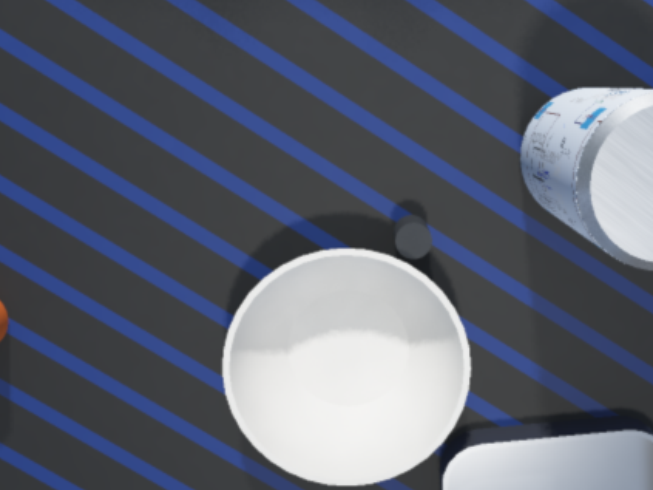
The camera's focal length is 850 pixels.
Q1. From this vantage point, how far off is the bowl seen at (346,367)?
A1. 43.7 cm

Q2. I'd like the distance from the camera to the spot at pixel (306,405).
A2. 43.8 cm

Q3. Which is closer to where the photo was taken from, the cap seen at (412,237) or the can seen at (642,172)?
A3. the can

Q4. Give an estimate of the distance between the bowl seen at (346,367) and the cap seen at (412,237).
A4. 8.2 cm

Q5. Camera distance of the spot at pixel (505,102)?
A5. 41.2 cm

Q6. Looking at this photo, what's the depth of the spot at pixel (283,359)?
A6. 43.6 cm

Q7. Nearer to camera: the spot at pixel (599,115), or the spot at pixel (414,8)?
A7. the spot at pixel (599,115)

